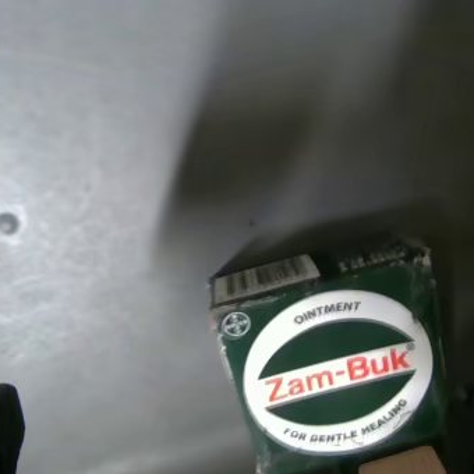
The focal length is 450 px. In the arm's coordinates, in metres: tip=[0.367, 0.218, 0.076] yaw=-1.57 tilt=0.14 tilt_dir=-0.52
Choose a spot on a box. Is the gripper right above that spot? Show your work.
Box: pixel (328, 326)
Going straight down, the gripper lands at: (219, 335)
Offset right in the picture ≈ 0.031 m
Offset up in the picture ≈ 0.002 m
Picture right, in the arm's axes = (cos(yaw), sin(yaw)) = (cos(-1.57), sin(-1.57)) = (0.001, -1.000)
Picture up, in the arm's axes = (-sin(yaw), cos(yaw)) = (1.000, 0.001)
Move = offset right × picture right + offset up × picture up = 0.031 × (0.001, -1.000) + 0.002 × (1.000, 0.001) = (0.002, -0.031) m
Target = tip + move = (0.367, 0.218) + (0.002, -0.031) = (0.369, 0.187) m
Length of the move = √(0.002² + (-0.031)²) = 0.031 m
Lined up (within 0.02 m)? 0.031 ≥ 0.02, so no
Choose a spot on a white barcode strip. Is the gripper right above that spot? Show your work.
White barcode strip: pixel (278, 273)
Going straight down, the gripper lands at: (219, 335)
Offset right in the picture ≈ 0.018 m
Offset up in the picture ≈ 0.013 m
Picture right, in the arm's axes = (cos(yaw), sin(yaw)) = (cos(-1.57), sin(-1.57)) = (0.001, -1.000)
Picture up, in the arm's axes = (-sin(yaw), cos(yaw)) = (1.000, 0.001)
Move = offset right × picture right + offset up × picture up = 0.018 × (0.001, -1.000) + 0.013 × (1.000, 0.001) = (0.013, -0.018) m
Target = tip + move = (0.367, 0.218) + (0.013, -0.018) = (0.380, 0.200) m
Length of the move = √(0.013² + (-0.018)²) = 0.022 m
Lined up (within 0.02 m)? 0.022 ≥ 0.02, so no
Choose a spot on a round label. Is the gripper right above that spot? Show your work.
Round label: pixel (336, 374)
Going straight down, the gripper lands at: (219, 335)
Offset right in the picture ≈ 0.034 m
Offset up in the picture ≈ -0.014 m
Picture right, in the arm's axes = (cos(yaw), sin(yaw)) = (cos(-1.57), sin(-1.57)) = (0.001, -1.000)
Picture up, in the arm's axes = (-sin(yaw), cos(yaw)) = (1.000, 0.001)
Move = offset right × picture right + offset up × picture up = 0.034 × (0.001, -1.000) + (-0.014) × (1.000, 0.001) = (-0.014, -0.034) m
Target = tip + move = (0.367, 0.218) + (-0.014, -0.034) = (0.353, 0.184) m
Length of the move = √((-0.014)² + (-0.034)²) = 0.037 m
Lined up (within 0.02 m)? 0.037 ≥ 0.02, so no
